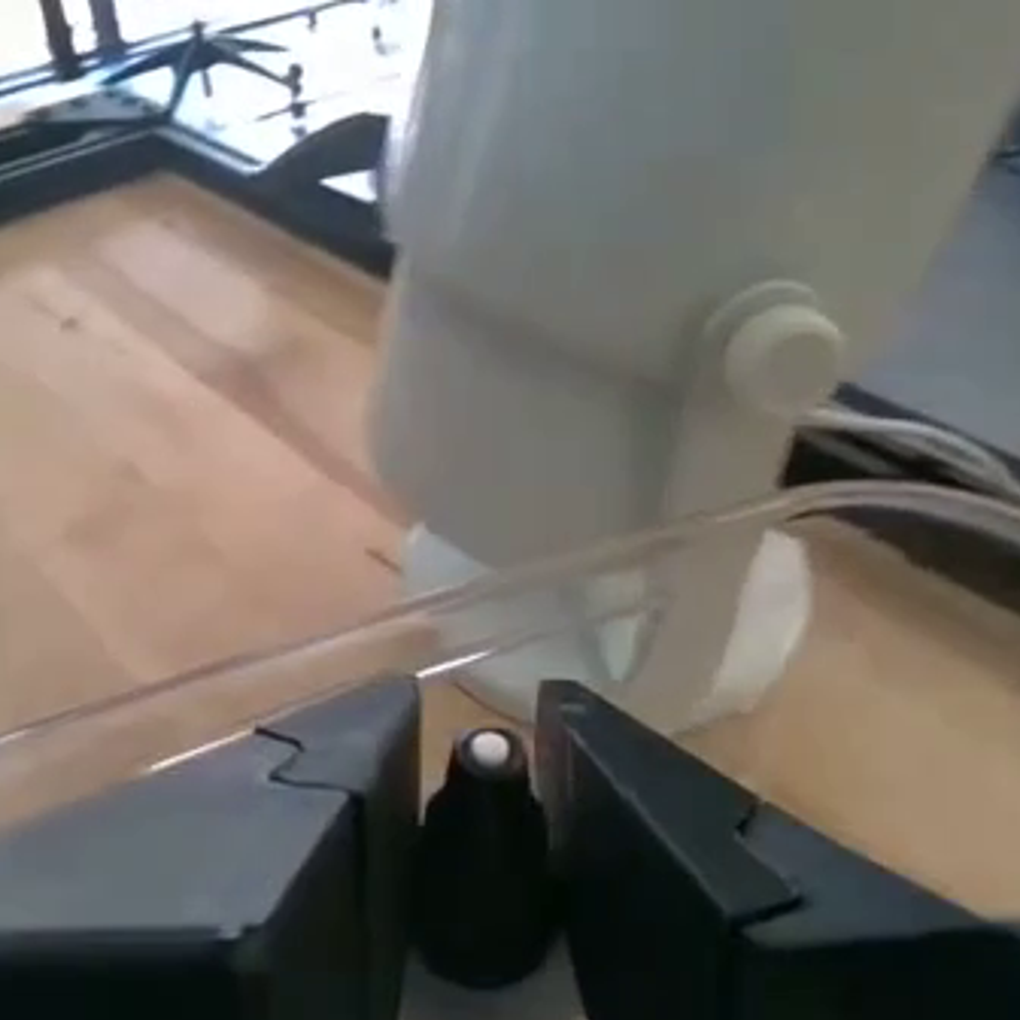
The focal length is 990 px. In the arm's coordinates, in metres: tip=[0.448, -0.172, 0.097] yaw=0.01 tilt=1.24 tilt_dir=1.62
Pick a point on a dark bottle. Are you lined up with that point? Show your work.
Dark bottle: at (487, 881)
Spot straight below the gripper: below the picture
Gap right in the picture ≈ -0.001 m
Gap up in the picture ≈ -0.024 m, after correcting for the viewing angle (in raw pixels, the point is above the landing spot)
Picture right, in the arm's axes = (cos(yaw), sin(yaw)) = (cos(0.01), sin(0.01)) = (1.000, 0.010)
Picture up, in the arm's axes = (-sin(yaw), cos(yaw)) = (-0.010, 1.000)
Move = gap right × picture right + gap up × picture up = -0.001 × (1.000, 0.010) + (-0.024) × (-0.010, 1.000) = (-0.001, -0.024) m
New position = tip + move = (0.448, -0.172) + (-0.001, -0.024) = (0.447, -0.196) m
Distance to move = √((-0.001)² + (-0.024)²) = 0.024 m
Lined up (within 0.02 m)? 0.024 ≥ 0.02, so no
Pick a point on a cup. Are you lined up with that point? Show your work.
Cup: at (681, 274)
Spot straight below the gripper: below the picture
Gap right in the picture ≈ 0.037 m
Gap up in the picture ≈ 0.077 m
Picture right, in the arm's axes = (cos(yaw), sin(yaw)) = (cos(0.01), sin(0.01)) = (1.000, 0.010)
Picture up, in the arm's axes = (-sin(yaw), cos(yaw)) = (-0.010, 1.000)
Move = gap right × picture right + gap up × picture up = 0.037 × (1.000, 0.010) + 0.077 × (-0.010, 1.000) = (0.036, 0.077) m
New position = tip + move = (0.448, -0.172) + (0.036, 0.077) = (0.484, -0.095) m
Distance to move = √(0.036² + 0.077²) = 0.085 m
Lined up (within 0.02 m)? 0.085 ≥ 0.02, so no
